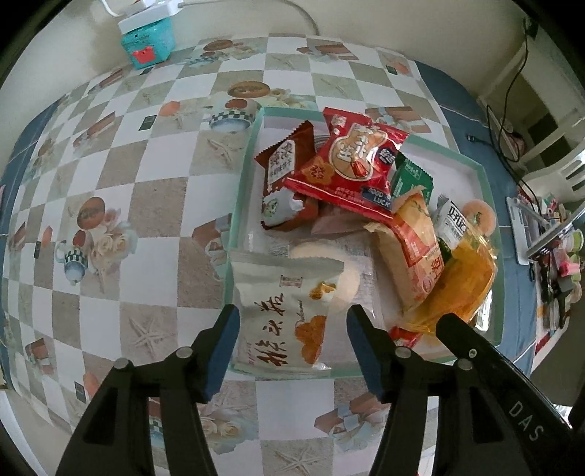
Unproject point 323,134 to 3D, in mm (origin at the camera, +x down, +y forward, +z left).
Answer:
(-102, 176, -28)

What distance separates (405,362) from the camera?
68mm

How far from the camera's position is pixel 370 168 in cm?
13.2

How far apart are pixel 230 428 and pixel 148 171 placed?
0.865 ft

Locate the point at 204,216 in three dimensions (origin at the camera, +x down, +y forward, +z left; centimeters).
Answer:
(-3.1, 18.8, 7.7)

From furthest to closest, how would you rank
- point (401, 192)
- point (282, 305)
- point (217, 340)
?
point (401, 192)
point (282, 305)
point (217, 340)

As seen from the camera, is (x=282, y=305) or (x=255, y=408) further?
(x=255, y=408)

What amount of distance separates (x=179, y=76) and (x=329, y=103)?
0.752 feet

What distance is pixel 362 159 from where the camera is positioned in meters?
0.129

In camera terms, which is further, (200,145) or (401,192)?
(200,145)

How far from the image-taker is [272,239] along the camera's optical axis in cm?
18.0

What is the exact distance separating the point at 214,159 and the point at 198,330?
0.160m

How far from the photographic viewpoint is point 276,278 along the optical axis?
12.6 centimetres

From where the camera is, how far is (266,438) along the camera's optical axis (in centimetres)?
14.7

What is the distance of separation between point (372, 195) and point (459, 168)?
203 millimetres

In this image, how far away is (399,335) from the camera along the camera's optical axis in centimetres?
16.4

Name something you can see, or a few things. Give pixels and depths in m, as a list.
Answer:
- white packet (283,311): 0.123 m

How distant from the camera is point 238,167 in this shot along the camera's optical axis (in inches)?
7.91
